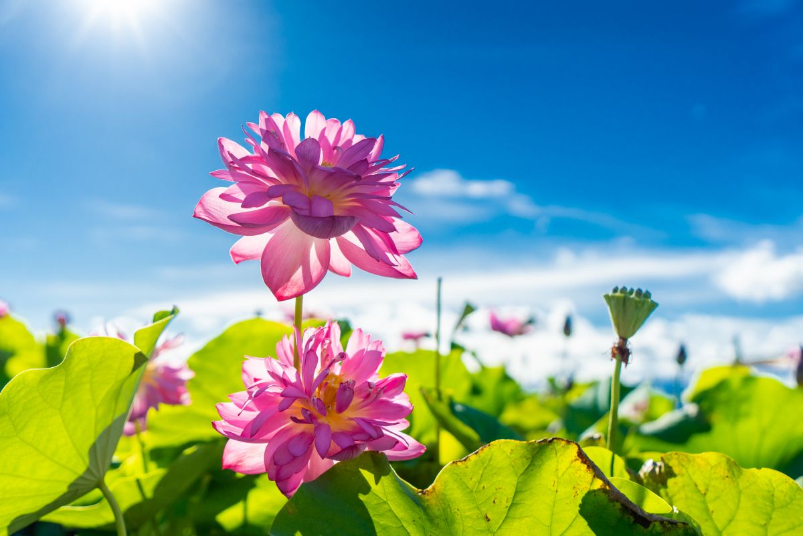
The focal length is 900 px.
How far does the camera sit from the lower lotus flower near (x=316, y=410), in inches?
Approx. 30.7 inches.
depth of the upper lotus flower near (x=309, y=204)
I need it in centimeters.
Approx. 77.9 centimeters.
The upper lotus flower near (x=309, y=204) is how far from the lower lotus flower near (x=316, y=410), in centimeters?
Approx. 18.0 centimeters.
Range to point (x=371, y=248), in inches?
Approx. 31.6 inches.
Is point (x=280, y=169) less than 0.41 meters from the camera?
No.
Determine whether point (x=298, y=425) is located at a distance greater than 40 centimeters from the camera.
Yes.
